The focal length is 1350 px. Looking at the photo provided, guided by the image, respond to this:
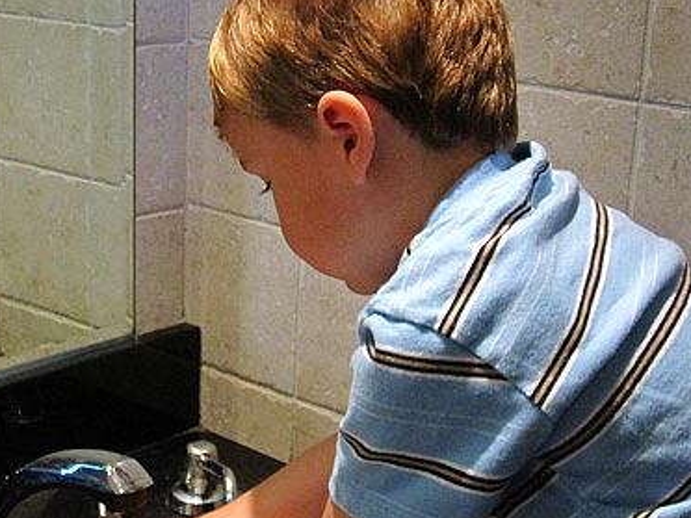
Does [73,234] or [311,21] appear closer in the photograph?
[311,21]

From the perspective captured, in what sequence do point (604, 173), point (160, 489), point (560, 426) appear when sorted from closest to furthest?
point (560, 426)
point (604, 173)
point (160, 489)

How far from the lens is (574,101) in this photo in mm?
1030

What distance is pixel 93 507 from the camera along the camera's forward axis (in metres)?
1.19

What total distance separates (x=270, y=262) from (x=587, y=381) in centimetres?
57

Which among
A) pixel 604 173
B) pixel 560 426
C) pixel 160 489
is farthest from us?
pixel 160 489

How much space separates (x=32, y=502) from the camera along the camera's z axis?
41.8 inches

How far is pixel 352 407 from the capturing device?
2.54 ft

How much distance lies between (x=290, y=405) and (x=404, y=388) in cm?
56

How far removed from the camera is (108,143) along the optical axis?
4.15ft

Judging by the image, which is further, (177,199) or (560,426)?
(177,199)

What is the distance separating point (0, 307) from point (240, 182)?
25 cm

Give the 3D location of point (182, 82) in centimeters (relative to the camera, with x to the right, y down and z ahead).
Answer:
(-16, -17, 129)

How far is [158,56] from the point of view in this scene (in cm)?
126

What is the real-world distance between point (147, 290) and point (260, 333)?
12 centimetres

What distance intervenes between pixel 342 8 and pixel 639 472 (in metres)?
0.31

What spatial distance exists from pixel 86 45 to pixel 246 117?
1.56 feet

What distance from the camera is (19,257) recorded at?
1.23 metres

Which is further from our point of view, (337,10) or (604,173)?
(604,173)

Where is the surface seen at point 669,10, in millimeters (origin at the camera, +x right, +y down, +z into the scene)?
(224, -172, 966)

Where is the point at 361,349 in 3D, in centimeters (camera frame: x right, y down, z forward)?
(1, 5, 77)

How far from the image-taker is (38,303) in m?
1.25

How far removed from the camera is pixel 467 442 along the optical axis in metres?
0.74
